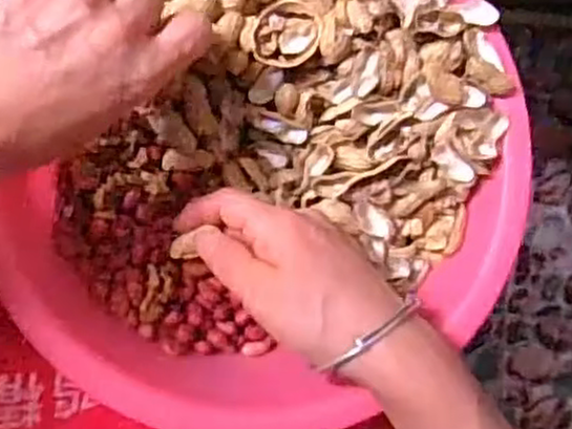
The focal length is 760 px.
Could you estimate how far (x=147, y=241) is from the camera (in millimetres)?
408

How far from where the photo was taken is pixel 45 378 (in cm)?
36.6

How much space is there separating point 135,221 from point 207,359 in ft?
0.27

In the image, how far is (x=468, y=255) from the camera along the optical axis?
389 millimetres

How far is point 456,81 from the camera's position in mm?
371

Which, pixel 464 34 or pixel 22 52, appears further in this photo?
pixel 464 34

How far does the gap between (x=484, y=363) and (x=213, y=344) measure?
75.5 cm

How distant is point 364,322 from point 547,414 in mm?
832

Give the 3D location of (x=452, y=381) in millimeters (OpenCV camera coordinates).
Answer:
(71, 71, 332)

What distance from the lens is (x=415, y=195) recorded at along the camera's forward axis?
15.44 inches

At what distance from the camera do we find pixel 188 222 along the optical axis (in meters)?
0.39

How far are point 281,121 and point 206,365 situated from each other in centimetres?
13.2

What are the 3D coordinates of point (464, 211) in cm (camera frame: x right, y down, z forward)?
(9.1, -0.2, 39.4)

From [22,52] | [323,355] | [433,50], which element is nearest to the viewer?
[22,52]

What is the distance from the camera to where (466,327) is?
0.38 metres

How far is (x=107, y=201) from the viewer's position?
0.40 metres

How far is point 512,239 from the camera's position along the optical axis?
1.240ft

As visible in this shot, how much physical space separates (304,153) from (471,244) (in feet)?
0.32

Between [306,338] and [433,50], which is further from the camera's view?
[433,50]

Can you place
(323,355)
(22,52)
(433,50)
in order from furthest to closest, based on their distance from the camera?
(433,50)
(323,355)
(22,52)

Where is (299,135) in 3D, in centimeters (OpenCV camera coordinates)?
(0.7, -4.2, 40.1)

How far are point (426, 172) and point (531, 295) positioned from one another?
72.6 centimetres

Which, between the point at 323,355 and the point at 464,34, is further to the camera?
the point at 464,34
